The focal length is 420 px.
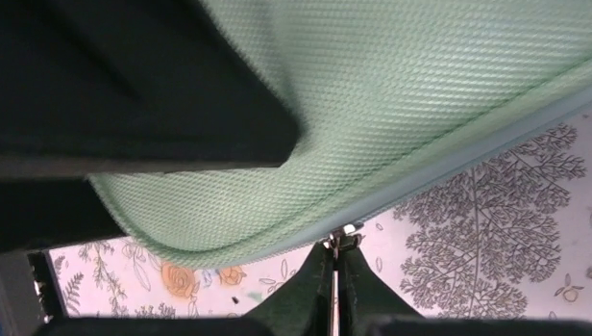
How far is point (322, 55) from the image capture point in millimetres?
101

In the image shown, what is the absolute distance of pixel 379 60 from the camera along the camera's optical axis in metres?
0.10

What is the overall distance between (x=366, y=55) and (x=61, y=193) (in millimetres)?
109

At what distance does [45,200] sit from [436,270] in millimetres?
159

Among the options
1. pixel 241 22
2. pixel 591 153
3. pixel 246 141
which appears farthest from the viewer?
pixel 591 153

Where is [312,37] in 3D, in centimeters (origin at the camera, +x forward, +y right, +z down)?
(10.2, 0.4, -3.1)

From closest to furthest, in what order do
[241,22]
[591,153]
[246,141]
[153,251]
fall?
[246,141] < [241,22] < [153,251] < [591,153]

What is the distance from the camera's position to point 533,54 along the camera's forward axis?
3.33 inches

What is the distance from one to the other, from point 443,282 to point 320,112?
0.417 feet

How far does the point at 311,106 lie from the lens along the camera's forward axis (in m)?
0.10

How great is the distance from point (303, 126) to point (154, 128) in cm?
4.2

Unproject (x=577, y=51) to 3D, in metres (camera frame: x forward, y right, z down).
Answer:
(0.082, 0.058, -0.024)

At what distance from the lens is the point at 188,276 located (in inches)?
10.26

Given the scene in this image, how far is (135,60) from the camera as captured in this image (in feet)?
0.24

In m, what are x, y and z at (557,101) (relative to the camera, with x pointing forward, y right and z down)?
(0.084, 0.056, -0.014)

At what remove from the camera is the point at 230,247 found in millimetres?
123

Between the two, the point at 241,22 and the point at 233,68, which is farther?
the point at 241,22

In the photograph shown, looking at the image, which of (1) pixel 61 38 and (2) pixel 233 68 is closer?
(1) pixel 61 38

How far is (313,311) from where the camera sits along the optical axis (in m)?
0.08

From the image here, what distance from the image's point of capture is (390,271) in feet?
0.66

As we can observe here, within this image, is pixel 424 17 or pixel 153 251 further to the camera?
pixel 153 251

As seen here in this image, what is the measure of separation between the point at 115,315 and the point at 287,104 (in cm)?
25.4

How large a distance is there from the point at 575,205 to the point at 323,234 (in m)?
0.12
